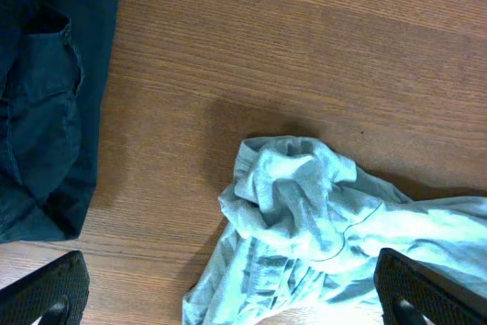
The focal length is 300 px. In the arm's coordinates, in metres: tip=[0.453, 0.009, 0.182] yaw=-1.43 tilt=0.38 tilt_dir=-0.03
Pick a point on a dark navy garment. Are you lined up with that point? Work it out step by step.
Dark navy garment: pixel (19, 114)
Spot straight below the gripper: (219, 179)
Offset right in the picture ≈ -0.138 m
Offset up in the picture ≈ 0.055 m
Picture right, in the arm's axes = (cos(yaw), sin(yaw)) = (cos(-1.43), sin(-1.43)) = (0.140, -0.990)
Picture up, in the arm's axes = (-sin(yaw), cos(yaw)) = (0.990, 0.140)
Move = offset right × picture right + offset up × picture up = -0.138 × (0.140, -0.990) + 0.055 × (0.990, 0.140) = (0.035, 0.144) m
Target = tip + move = (0.453, 0.009) + (0.035, 0.144) = (0.488, 0.153) m
Distance to move = √(0.035² + 0.144²) = 0.148 m
Lined up (within 0.02 m)? 0.148 ≥ 0.02, so no
